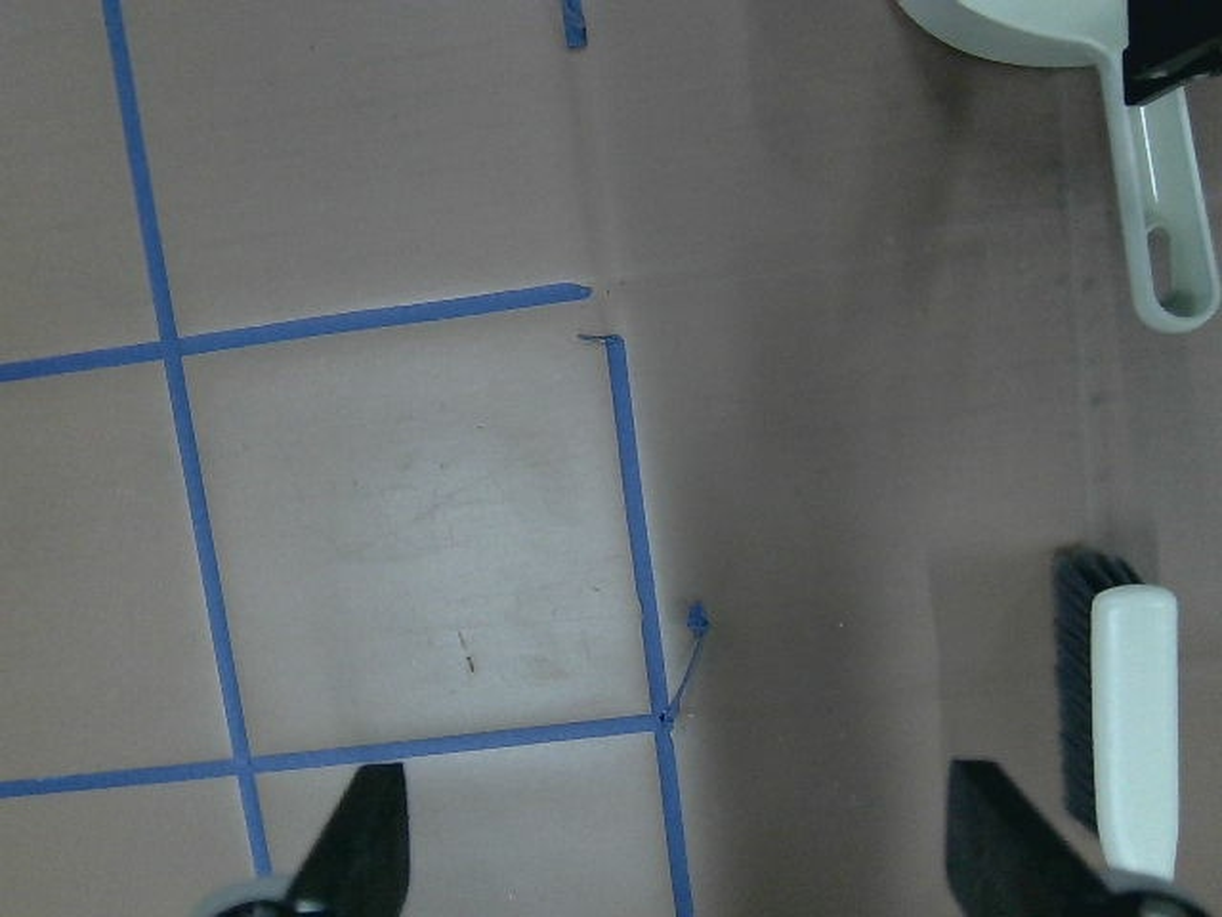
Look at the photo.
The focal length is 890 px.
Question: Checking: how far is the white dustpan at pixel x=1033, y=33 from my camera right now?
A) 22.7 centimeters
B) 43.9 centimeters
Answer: B)

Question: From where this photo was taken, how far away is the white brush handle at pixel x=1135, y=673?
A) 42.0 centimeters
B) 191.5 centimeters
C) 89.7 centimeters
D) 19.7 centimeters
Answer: A)

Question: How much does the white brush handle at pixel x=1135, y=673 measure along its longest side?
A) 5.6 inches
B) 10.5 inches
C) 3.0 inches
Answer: A)

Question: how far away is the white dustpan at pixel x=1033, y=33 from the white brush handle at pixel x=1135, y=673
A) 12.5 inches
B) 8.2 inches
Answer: A)

